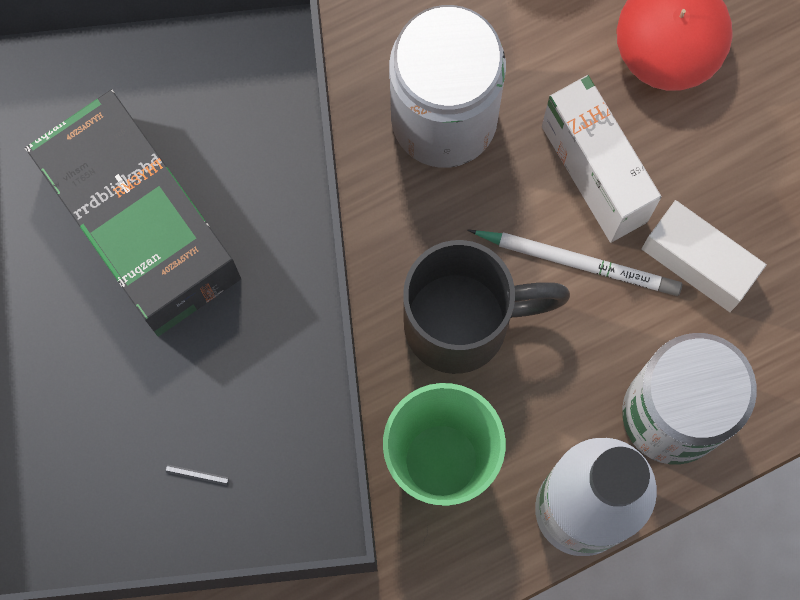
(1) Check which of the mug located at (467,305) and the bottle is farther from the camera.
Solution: The mug
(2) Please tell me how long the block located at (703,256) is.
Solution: 0.07 meters
